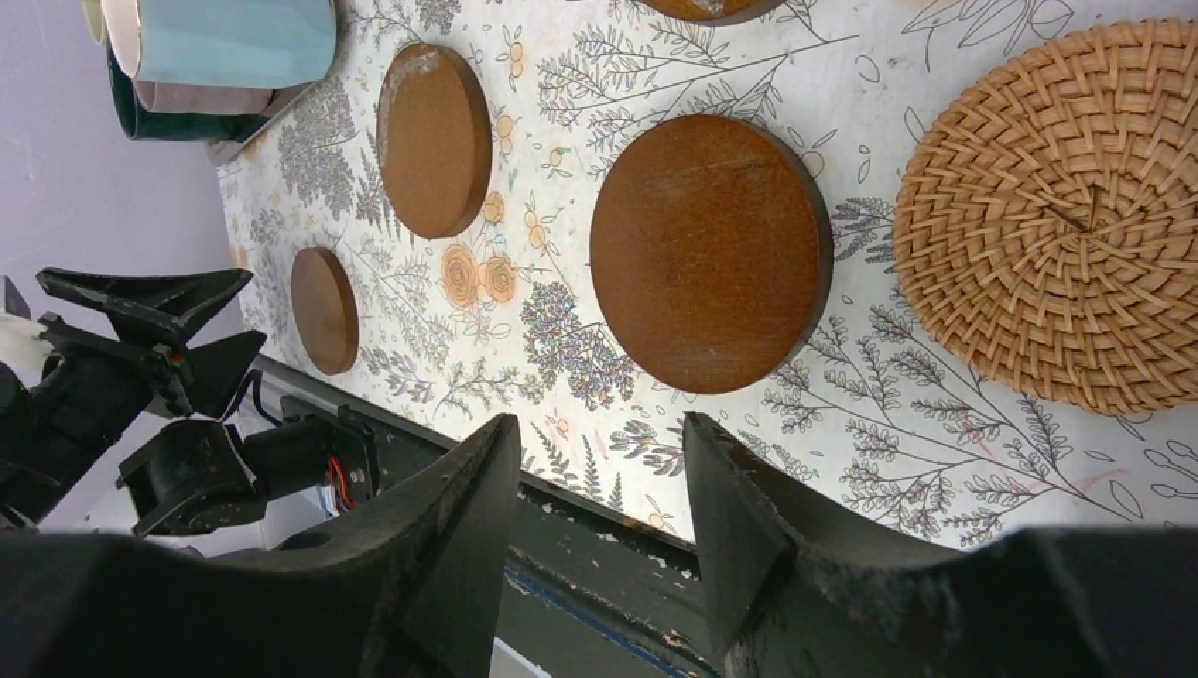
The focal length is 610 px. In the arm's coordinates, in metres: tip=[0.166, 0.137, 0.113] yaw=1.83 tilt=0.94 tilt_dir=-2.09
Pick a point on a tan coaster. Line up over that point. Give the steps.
Tan coaster: pixel (709, 226)
Spot straight below the gripper: (797, 343)
Error right in the picture ≈ -0.039 m
Error up in the picture ≈ 0.039 m
Picture right, in the arm's axes = (cos(yaw), sin(yaw)) = (cos(1.83), sin(1.83)) = (-0.256, 0.967)
Picture up, in the arm's axes = (-sin(yaw), cos(yaw)) = (-0.967, -0.256)
Move = error right × picture right + error up × picture up = -0.039 × (-0.256, 0.967) + 0.039 × (-0.967, -0.256) = (-0.028, -0.048) m
New position = tip + move = (0.166, 0.137) + (-0.028, -0.048) = (0.138, 0.089) m
Length of the move = √((-0.028)² + (-0.048)²) = 0.056 m
Already lined up (within 0.02 m)? 0.056 ≥ 0.02, so no
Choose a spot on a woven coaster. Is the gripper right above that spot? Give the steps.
Woven coaster: pixel (1046, 215)
Spot straight below the gripper: (797, 343)
Error right in the picture ≈ 0.066 m
Error up in the picture ≈ 0.047 m
Picture right, in the arm's axes = (cos(yaw), sin(yaw)) = (cos(1.83), sin(1.83)) = (-0.256, 0.967)
Picture up, in the arm's axes = (-sin(yaw), cos(yaw)) = (-0.967, -0.256)
Move = error right × picture right + error up × picture up = 0.066 × (-0.256, 0.967) + 0.047 × (-0.967, -0.256) = (-0.062, 0.052) m
New position = tip + move = (0.166, 0.137) + (-0.062, 0.052) = (0.104, 0.189) m
Length of the move = √((-0.062)² + 0.052²) = 0.081 m
Lined up (within 0.02 m)? 0.081 ≥ 0.02, so no
